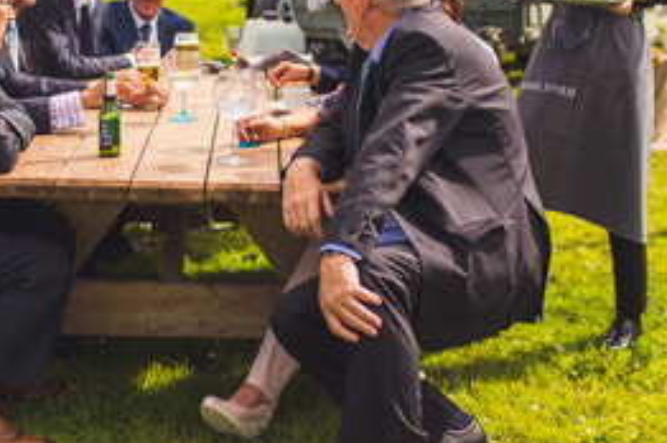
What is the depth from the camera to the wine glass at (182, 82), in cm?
448.0
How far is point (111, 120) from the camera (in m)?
3.486
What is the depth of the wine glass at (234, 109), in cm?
366.8
